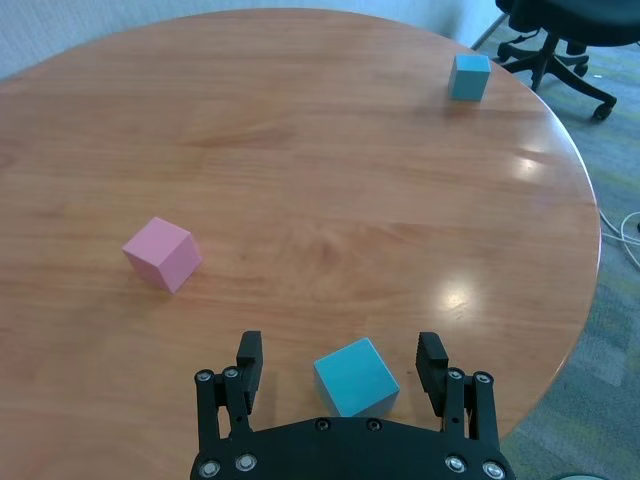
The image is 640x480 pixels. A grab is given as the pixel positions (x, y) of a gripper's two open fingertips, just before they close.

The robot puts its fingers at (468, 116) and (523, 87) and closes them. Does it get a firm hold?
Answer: No

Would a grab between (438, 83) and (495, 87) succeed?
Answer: Yes

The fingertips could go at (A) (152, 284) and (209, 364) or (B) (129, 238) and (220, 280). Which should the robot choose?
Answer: B

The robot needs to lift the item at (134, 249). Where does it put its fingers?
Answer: [[120, 266], [218, 260]]

